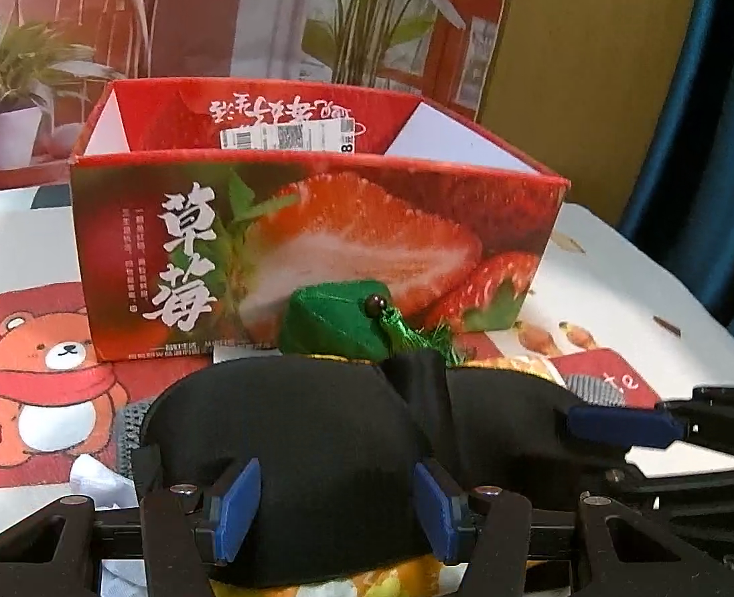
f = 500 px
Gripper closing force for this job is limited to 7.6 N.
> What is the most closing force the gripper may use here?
The gripper may use at most 7.6 N of closing force.
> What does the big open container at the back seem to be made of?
Printed cardboard
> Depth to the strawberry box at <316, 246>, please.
Approx. 10.8 in.
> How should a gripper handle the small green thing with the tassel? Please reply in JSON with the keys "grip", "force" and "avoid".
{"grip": "close the jaws around the green body", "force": "gentle", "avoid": "pulling on the tassel or the dark bead"}
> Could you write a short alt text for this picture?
Robot gripper jaws with blue pads reach toward a soft black item on a table, in front of an open red box printed with strawberries.
